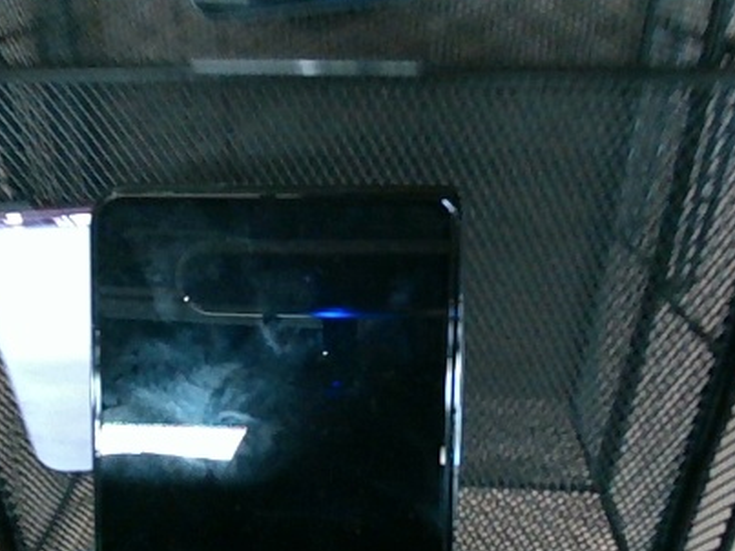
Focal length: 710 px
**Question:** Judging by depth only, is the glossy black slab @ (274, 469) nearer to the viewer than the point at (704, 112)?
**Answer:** yes

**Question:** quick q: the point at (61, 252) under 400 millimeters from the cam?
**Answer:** yes

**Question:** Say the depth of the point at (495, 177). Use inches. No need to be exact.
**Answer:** I'd say 13 inches.

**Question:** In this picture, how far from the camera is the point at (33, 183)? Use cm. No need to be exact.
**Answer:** Estimated at 24 centimeters.

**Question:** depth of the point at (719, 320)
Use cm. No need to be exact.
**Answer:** 22 centimeters or so.

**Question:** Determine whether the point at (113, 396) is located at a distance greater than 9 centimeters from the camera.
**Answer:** yes

